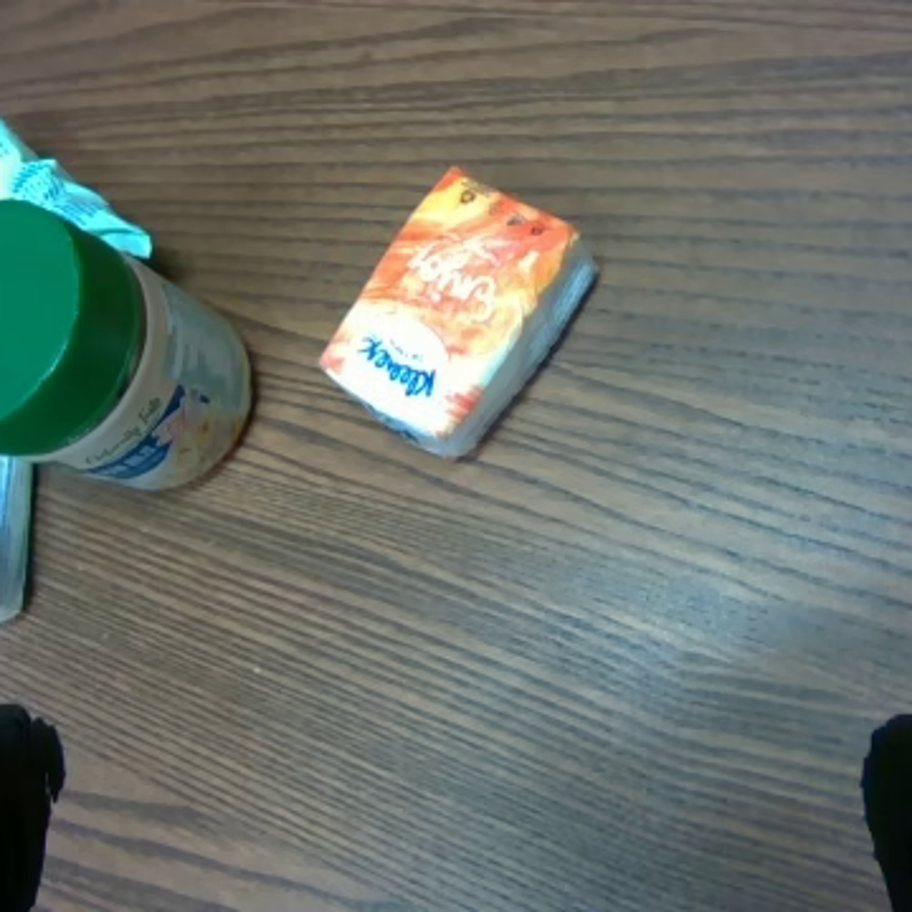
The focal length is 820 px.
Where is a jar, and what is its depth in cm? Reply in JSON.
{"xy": [59, 363], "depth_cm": 20.4}
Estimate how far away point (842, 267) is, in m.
0.236
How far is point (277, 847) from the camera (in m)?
0.246
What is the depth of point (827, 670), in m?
0.214
